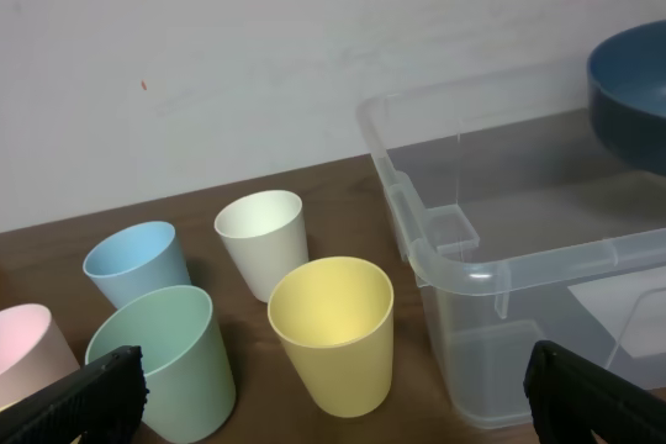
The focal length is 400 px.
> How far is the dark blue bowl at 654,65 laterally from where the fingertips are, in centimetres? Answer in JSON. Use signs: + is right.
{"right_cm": 28.0}
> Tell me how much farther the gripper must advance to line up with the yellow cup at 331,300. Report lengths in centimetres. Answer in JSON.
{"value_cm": 15.8}
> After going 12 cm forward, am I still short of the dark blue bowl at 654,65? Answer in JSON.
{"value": true}
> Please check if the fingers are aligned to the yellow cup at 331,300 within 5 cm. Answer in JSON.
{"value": false}
